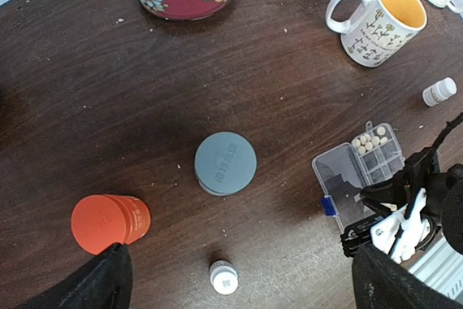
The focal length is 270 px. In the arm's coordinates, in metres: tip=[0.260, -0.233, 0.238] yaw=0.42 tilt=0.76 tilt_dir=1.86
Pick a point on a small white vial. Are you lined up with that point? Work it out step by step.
Small white vial: pixel (222, 274)
Spot straight below the gripper: (218, 227)
Error right in the image: about 0.003 m
Error up in the image: about -0.046 m
Image right, in the arm's axes = (cos(yaw), sin(yaw)) = (cos(0.42), sin(0.42)) = (0.913, 0.408)
Image up, in the arm's axes = (-sin(yaw), cos(yaw)) = (-0.408, 0.913)
Move = error right * image right + error up * image up = 0.003 * (0.913, 0.408) + (-0.046) * (-0.408, 0.913) = (0.022, -0.041) m
Target = tip + move = (0.260, -0.233) + (0.022, -0.041) = (0.282, -0.274) m
Length of the move = sqrt(0.022^2 + (-0.041)^2) = 0.047 m
Lined up (within 0.02 m)? 0.047 >= 0.02, so no
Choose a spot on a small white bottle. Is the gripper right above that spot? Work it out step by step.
Small white bottle: pixel (443, 89)
Spot straight below the gripper: (218, 227)
Error right in the image: about 0.349 m
Error up in the image: about 0.187 m
Image right, in the arm's axes = (cos(yaw), sin(yaw)) = (cos(0.42), sin(0.42)) = (0.913, 0.408)
Image up, in the arm's axes = (-sin(yaw), cos(yaw)) = (-0.408, 0.913)
Move = error right * image right + error up * image up = 0.349 * (0.913, 0.408) + 0.187 * (-0.408, 0.913) = (0.242, 0.313) m
Target = tip + move = (0.260, -0.233) + (0.242, 0.313) = (0.502, 0.080) m
Length of the move = sqrt(0.242^2 + 0.313^2) = 0.396 m
Lined up (within 0.02 m)? 0.396 >= 0.02, so no
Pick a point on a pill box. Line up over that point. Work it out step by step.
Pill box: pixel (344, 170)
Spot straight below the gripper: (218, 227)
Error right in the image: about 0.165 m
Error up in the image: about 0.071 m
Image right, in the arm's axes = (cos(yaw), sin(yaw)) = (cos(0.42), sin(0.42)) = (0.913, 0.408)
Image up, in the arm's axes = (-sin(yaw), cos(yaw)) = (-0.408, 0.913)
Move = error right * image right + error up * image up = 0.165 * (0.913, 0.408) + 0.071 * (-0.408, 0.913) = (0.122, 0.132) m
Target = tip + move = (0.260, -0.233) + (0.122, 0.132) = (0.382, -0.101) m
Length of the move = sqrt(0.122^2 + 0.132^2) = 0.180 m
Lined up to begin with (within 0.02 m)? 0.180 >= 0.02, so no
